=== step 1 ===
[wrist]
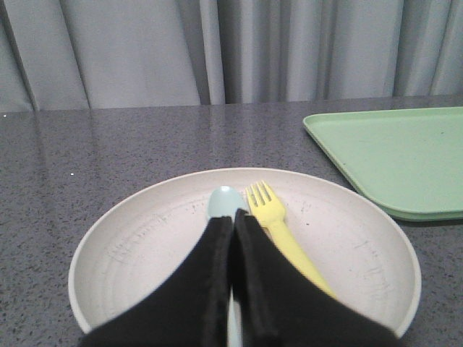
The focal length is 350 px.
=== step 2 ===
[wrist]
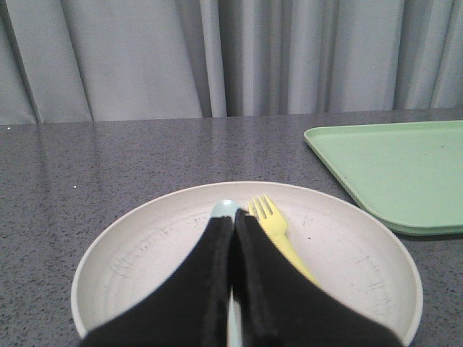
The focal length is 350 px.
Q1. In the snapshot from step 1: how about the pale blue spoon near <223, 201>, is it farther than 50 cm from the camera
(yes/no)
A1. No.

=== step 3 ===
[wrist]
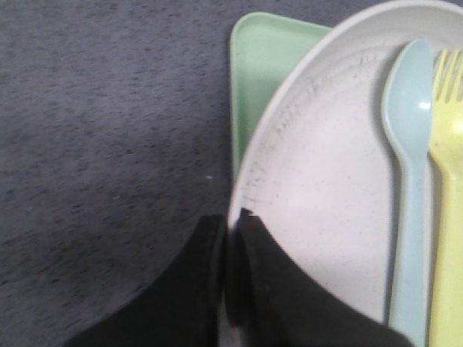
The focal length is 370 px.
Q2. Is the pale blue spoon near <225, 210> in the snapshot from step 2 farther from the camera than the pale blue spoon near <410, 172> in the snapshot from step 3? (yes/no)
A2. Yes.

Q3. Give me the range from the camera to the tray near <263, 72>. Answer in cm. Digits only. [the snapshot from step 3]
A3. 32

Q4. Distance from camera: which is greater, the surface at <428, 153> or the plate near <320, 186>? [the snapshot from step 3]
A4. surface at <428, 153>

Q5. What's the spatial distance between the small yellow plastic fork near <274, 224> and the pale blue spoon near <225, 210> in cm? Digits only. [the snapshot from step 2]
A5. 5

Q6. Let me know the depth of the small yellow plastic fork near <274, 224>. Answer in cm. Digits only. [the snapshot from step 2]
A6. 28

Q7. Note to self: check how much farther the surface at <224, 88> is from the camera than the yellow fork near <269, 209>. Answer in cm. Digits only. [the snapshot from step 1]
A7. 36

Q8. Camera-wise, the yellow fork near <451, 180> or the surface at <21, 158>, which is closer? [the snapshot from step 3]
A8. yellow fork near <451, 180>

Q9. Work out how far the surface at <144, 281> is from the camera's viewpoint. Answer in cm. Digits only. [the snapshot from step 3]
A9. 24

